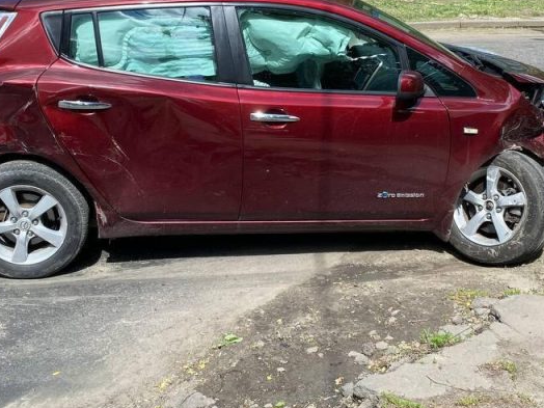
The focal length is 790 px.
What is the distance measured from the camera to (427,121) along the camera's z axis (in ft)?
14.7

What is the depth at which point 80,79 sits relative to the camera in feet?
14.0

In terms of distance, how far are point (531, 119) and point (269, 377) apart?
229cm

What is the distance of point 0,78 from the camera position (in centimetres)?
425

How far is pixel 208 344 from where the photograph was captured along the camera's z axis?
12.7 ft

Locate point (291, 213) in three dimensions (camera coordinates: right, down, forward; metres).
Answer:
(0.11, 0.05, 4.58)

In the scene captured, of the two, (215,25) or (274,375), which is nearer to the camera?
(274,375)

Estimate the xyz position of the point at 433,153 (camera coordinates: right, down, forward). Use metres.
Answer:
(0.92, -0.29, 4.53)

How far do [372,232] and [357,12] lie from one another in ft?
4.52

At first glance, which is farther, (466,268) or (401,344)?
(466,268)

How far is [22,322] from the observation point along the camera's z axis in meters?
4.10

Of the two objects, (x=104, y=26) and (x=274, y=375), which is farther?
(x=104, y=26)

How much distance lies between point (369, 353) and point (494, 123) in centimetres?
164

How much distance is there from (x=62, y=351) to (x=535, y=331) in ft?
7.40

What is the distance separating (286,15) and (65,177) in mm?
1550

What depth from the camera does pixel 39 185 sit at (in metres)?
4.36

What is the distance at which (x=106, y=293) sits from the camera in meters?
4.44

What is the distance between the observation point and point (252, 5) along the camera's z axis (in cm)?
444

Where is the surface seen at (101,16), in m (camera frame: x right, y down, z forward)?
(-0.97, -1.06, 4.39)

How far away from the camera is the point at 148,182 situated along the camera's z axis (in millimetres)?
4416

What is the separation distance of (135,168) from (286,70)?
1021 millimetres
